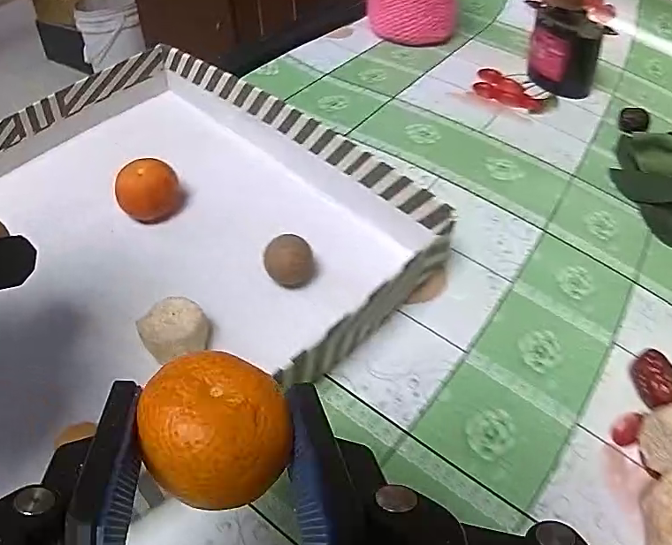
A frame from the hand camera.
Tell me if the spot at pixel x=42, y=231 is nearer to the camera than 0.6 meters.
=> yes
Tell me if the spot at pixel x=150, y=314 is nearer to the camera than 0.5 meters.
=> yes
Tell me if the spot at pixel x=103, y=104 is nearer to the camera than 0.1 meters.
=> no
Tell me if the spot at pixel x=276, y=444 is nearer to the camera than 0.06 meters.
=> no
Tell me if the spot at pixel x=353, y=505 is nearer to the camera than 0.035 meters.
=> no
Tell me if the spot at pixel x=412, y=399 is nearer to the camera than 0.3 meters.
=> yes
